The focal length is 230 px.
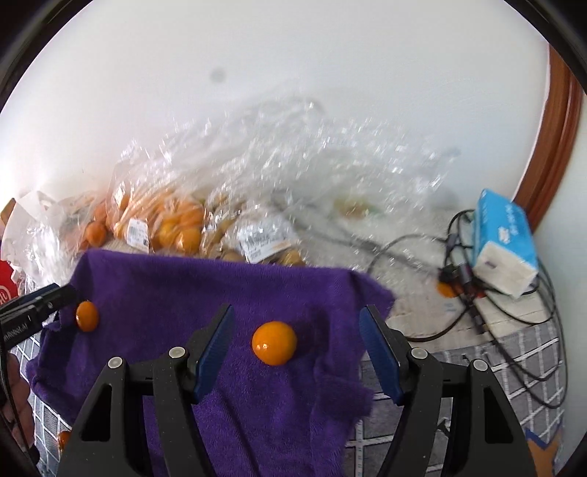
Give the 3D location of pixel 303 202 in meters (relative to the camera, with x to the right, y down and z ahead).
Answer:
(0.006, -0.048, 0.225)

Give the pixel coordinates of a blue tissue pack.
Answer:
(508, 242)

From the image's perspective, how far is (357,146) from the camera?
191 mm

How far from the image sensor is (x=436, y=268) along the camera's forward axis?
0.715ft

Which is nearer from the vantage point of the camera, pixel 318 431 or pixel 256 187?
pixel 318 431

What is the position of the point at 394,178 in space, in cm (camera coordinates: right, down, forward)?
(9.7, -7.2, 20.4)

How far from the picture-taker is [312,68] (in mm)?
193

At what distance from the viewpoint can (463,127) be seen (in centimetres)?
21.5

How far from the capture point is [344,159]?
0.672 ft

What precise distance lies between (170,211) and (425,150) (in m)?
0.28

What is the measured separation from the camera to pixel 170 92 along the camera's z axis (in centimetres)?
20.5

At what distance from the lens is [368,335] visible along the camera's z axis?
0.09m

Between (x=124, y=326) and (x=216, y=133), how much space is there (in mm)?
239

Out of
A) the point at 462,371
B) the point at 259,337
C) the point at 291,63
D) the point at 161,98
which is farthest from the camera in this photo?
the point at 161,98

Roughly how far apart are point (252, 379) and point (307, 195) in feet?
0.59

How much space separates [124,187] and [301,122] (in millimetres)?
255

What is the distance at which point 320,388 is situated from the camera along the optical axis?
0.12 metres

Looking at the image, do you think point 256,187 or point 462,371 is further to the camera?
point 256,187
